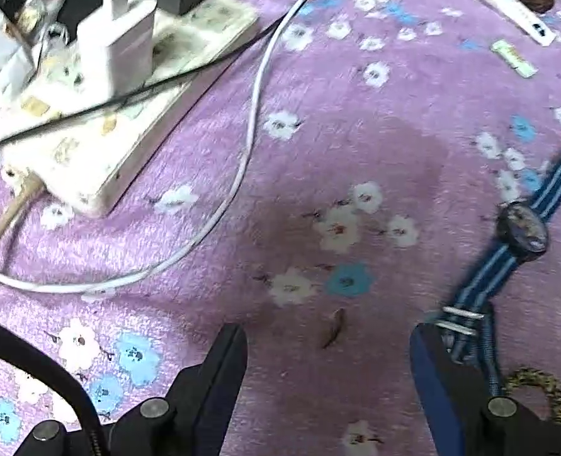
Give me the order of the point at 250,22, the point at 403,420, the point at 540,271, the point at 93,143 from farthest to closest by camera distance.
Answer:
the point at 250,22 > the point at 540,271 > the point at 93,143 > the point at 403,420

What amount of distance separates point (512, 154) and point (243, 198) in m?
0.20

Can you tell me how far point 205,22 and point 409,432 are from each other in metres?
0.27

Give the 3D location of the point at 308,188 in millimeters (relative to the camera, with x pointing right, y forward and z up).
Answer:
(15, 218, 23)

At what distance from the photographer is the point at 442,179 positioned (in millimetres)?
229

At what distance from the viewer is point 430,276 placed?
19.9cm

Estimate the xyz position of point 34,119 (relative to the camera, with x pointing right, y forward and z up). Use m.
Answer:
(-0.140, 0.180, 0.060)

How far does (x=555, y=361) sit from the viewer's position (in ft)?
0.59

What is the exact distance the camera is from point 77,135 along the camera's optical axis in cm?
18.3

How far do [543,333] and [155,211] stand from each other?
0.24 meters

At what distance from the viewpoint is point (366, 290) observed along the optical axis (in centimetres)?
19.3

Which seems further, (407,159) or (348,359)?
(407,159)

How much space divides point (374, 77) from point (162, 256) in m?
0.19

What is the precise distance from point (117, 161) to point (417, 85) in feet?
0.71

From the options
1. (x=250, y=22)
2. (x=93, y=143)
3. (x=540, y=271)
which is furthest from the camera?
(x=250, y=22)

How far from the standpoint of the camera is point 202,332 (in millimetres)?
178

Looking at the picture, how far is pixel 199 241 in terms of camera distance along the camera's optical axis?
0.20 metres

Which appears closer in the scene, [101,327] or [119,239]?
[101,327]

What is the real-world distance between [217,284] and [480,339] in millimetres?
136

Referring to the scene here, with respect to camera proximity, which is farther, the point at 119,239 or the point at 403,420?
the point at 119,239

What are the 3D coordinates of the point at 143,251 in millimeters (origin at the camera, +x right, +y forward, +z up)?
(-72, 194, -12)

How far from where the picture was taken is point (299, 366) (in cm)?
17.4

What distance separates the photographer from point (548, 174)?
0.796 feet
